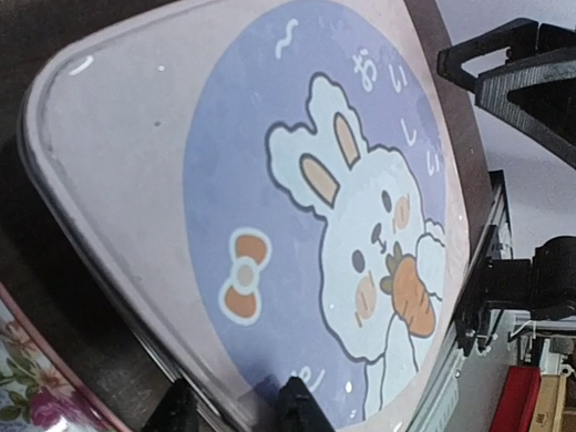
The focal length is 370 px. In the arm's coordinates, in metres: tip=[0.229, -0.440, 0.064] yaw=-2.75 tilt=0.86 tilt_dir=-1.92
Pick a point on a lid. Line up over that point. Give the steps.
Lid: at (237, 151)
Going straight down, the gripper lands at: (237, 394)
Error right in the picture ~ -0.007 m
Error up in the picture ~ 0.065 m
Picture right, in the arm's axes = (cos(yaw), sin(yaw)) = (cos(-2.75), sin(-2.75)) = (-0.924, -0.382)
Picture up, in the arm's axes = (-sin(yaw), cos(yaw)) = (0.382, -0.924)
Move = error right * picture right + error up * picture up = -0.007 * (-0.924, -0.382) + 0.065 * (0.382, -0.924) = (0.031, -0.057) m
Goal = tip + move = (0.229, -0.440) + (0.031, -0.057) = (0.260, -0.497) m
Length of the move = sqrt(0.031**2 + (-0.057)**2) = 0.065 m
Lined up before the move (within 0.02 m)? 0.065 >= 0.02, so no
